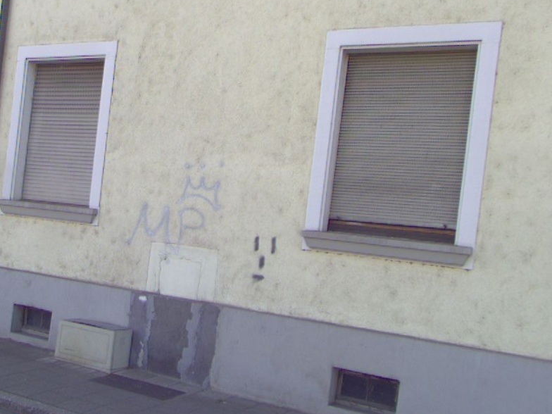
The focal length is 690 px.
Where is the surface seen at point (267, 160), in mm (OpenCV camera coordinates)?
(-106, -461, 7269)

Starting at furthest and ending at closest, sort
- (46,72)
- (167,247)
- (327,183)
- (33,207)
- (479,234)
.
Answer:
(46,72), (33,207), (167,247), (327,183), (479,234)

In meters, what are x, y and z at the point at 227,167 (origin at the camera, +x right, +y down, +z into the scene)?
(-0.52, -0.40, 7.39)

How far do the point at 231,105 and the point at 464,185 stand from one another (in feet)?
7.90

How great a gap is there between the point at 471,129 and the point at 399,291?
1508mm

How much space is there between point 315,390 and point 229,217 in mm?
1898

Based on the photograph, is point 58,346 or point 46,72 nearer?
point 58,346

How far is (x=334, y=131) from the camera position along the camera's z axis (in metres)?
7.07

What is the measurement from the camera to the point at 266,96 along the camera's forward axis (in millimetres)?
7308

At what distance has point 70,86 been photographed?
8.44 m

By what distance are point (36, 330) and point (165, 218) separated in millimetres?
2291

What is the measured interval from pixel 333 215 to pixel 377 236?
470 millimetres

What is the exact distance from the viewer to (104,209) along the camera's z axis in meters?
7.87

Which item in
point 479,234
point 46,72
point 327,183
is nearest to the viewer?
point 479,234

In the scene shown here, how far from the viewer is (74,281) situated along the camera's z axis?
791cm

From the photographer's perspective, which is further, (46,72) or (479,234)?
(46,72)

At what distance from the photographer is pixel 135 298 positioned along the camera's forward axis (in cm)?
755

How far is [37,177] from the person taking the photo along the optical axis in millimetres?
8455

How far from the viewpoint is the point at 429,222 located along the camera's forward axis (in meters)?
6.82

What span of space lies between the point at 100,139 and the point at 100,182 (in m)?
0.48

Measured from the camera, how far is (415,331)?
6.59 m

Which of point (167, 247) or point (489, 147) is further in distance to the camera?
point (167, 247)

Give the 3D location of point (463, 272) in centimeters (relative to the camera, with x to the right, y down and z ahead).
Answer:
(160, 56, 653)
